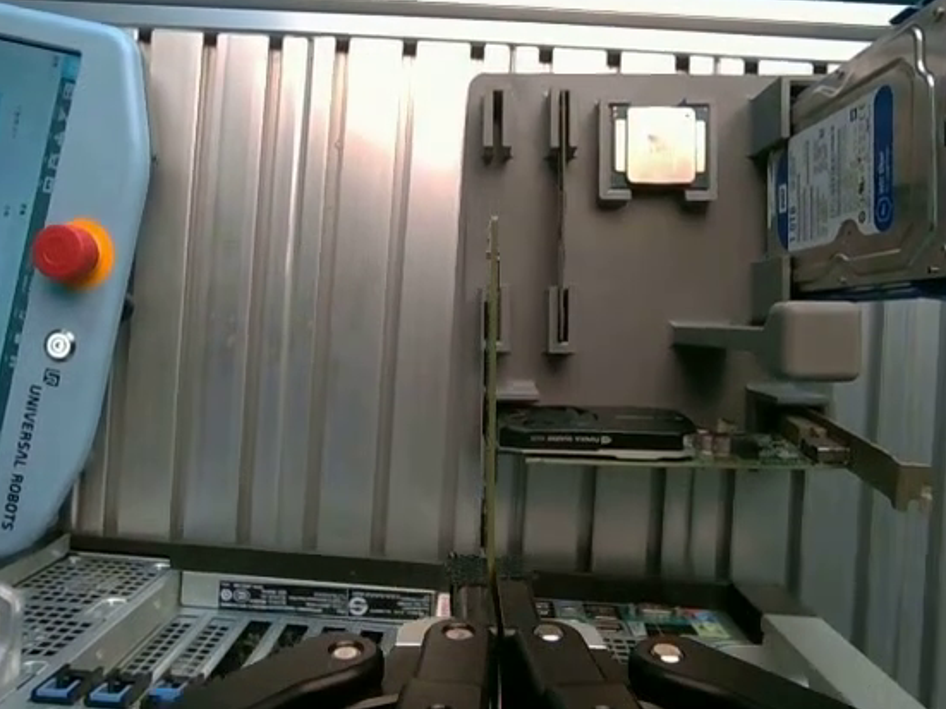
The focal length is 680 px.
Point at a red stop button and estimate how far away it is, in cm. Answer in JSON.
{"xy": [64, 251], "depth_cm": 33.6}
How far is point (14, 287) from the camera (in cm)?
36.3
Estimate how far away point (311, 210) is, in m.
0.394
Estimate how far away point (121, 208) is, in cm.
35.5
